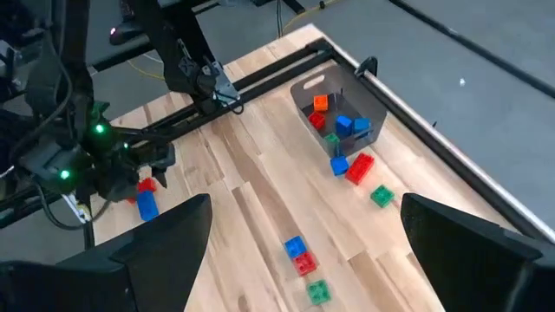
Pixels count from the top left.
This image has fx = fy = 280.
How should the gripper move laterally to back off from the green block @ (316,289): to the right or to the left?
Left
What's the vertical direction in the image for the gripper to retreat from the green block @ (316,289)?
Up
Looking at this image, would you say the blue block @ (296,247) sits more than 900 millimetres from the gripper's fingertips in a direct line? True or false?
False
